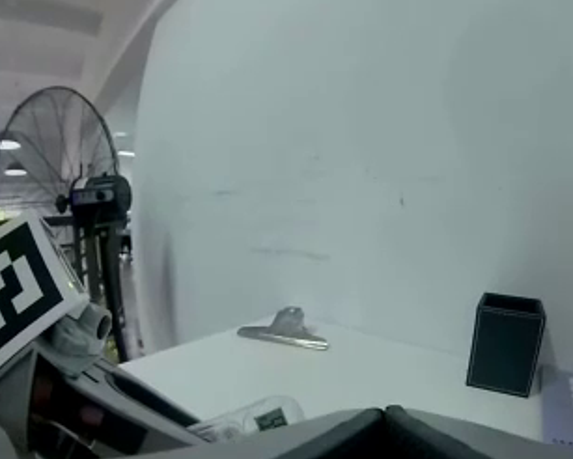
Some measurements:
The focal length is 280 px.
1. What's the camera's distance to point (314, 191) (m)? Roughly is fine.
0.62 m
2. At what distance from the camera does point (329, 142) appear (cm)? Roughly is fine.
59 cm
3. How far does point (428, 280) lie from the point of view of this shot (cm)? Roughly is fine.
43 cm
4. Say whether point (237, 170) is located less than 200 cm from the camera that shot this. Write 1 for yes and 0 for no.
1
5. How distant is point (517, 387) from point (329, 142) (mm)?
559 mm
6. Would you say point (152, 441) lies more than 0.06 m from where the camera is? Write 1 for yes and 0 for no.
1
